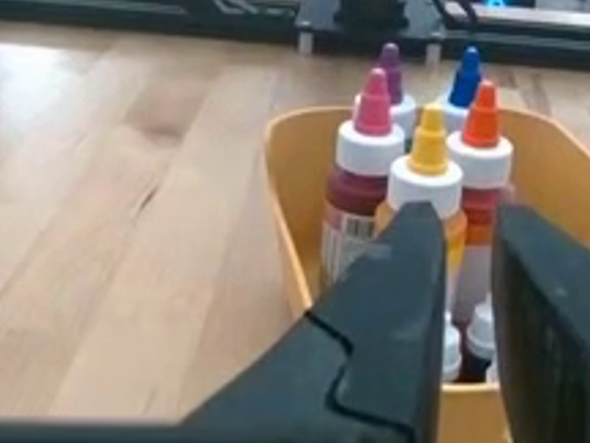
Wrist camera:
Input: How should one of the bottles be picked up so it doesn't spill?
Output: Grip it gently and keep it upright.
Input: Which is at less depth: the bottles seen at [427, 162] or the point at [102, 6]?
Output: The bottles seen at [427, 162].
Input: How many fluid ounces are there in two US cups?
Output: Two US cups equal 16 US fluid ounces.
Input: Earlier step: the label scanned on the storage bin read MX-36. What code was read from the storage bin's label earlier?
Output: MX-36
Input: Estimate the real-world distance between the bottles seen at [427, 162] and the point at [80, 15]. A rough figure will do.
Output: 21 inches.
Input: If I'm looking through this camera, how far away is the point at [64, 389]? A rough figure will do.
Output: 14 inches.
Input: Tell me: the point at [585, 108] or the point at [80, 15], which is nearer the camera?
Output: The point at [585, 108].
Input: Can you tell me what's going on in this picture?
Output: A dark gripper is reaching over a yellowish-orange bin that holds several bottles with colorful pointed caps on a wooden table.
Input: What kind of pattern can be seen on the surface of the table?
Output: The table has a light wood grain with a few darker streaks and marks.
